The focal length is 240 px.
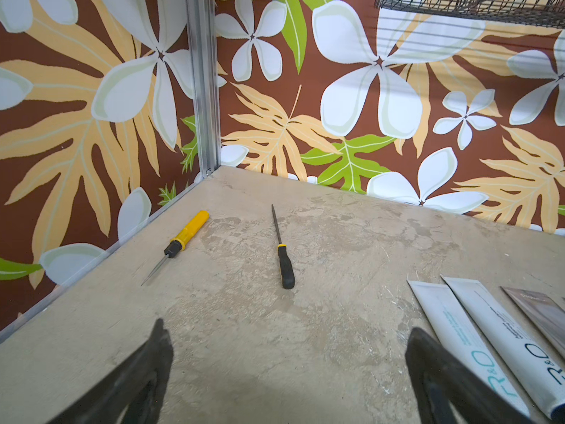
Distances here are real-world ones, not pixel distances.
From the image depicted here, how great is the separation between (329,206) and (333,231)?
7.0 cm

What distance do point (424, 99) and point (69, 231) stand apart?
0.563m

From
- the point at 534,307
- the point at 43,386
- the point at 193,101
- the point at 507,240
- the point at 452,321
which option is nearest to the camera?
the point at 43,386

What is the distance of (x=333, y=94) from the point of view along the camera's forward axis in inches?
17.52

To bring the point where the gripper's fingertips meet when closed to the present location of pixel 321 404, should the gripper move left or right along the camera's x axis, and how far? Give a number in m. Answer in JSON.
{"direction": "right", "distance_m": 0.027}

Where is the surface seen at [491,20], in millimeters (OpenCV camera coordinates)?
(315, -269, 338)

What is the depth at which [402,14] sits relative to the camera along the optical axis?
363 millimetres

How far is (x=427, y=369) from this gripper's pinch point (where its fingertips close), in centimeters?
4.8

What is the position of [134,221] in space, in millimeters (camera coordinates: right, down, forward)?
(-240, 14, 397)

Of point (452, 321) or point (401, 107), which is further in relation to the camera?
point (401, 107)

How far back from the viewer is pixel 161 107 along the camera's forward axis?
40.6cm

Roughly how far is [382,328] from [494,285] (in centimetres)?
18.9

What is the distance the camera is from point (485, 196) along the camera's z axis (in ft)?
1.501

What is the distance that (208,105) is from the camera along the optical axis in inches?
19.33

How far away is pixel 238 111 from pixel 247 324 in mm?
413

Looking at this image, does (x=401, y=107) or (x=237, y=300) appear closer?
(x=237, y=300)

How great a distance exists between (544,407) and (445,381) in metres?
0.219

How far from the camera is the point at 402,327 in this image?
24.6 cm

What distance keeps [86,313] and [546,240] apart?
671mm

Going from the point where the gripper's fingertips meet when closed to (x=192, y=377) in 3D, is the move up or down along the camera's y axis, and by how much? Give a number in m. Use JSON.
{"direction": "down", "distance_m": 0.077}

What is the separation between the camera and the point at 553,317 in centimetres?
25.0

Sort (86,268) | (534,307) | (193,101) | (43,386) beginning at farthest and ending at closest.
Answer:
(193,101) → (86,268) → (534,307) → (43,386)

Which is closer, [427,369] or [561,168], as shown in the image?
[427,369]

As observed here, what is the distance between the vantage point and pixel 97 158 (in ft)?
1.035

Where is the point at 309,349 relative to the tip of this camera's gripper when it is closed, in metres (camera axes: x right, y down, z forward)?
(0.021, 0.071, 0.125)

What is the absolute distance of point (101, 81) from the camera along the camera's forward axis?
298 mm

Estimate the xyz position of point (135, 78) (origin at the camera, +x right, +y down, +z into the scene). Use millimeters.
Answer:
(-208, -177, 343)
